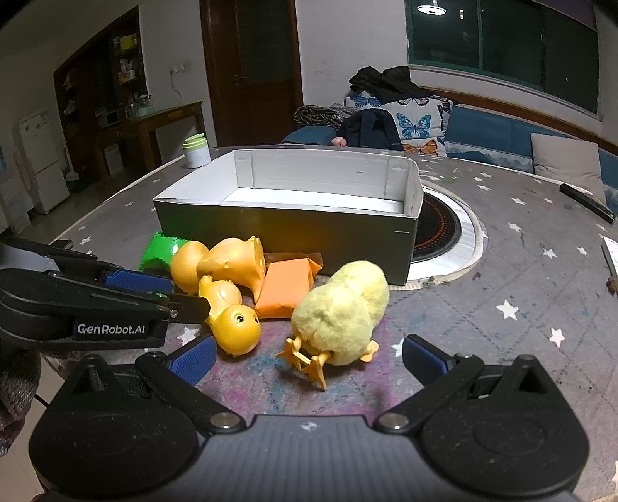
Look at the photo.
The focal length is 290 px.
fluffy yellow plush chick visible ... Y
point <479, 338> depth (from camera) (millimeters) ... 200
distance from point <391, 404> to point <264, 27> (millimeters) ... 2681
